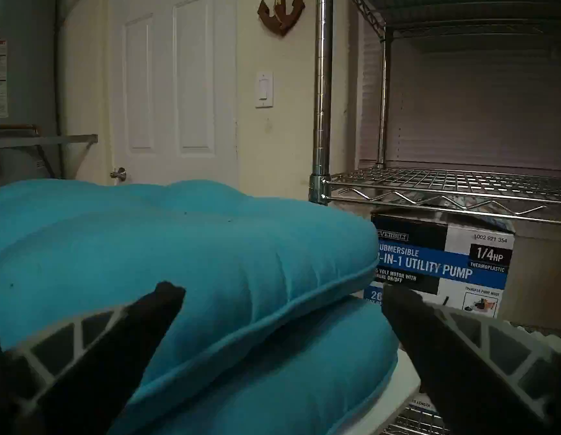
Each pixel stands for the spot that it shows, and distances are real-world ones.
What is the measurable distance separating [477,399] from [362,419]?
26.5cm

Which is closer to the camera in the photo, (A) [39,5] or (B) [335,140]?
(B) [335,140]

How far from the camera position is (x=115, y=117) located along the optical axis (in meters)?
1.48

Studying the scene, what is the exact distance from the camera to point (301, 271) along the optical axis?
0.22 m

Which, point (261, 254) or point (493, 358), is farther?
point (261, 254)

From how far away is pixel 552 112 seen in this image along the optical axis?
0.72 meters

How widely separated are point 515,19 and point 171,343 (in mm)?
873

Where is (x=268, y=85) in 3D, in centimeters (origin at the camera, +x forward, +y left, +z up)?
(102.4, 3.8, 43.8)

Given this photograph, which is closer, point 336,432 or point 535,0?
point 336,432

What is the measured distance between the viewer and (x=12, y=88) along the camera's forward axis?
128.6cm

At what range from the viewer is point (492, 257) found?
400 mm

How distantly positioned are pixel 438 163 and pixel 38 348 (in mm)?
1017

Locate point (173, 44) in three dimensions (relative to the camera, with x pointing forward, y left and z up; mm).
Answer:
(1224, 442, 714)

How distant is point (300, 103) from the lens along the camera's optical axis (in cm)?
98.4

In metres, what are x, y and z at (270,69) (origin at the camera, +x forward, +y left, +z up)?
(1.009, 0.031, 0.489)

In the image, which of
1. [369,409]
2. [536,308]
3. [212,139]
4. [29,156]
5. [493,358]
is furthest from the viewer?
[29,156]

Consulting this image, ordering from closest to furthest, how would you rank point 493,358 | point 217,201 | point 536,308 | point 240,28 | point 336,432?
point 493,358
point 336,432
point 217,201
point 536,308
point 240,28

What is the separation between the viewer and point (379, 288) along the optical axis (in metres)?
0.49

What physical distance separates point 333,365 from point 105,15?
1831mm

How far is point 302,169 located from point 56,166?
1444 mm

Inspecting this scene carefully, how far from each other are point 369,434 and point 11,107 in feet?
6.09

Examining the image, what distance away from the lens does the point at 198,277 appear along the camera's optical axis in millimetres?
160

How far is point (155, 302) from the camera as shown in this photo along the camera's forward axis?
3.68 inches
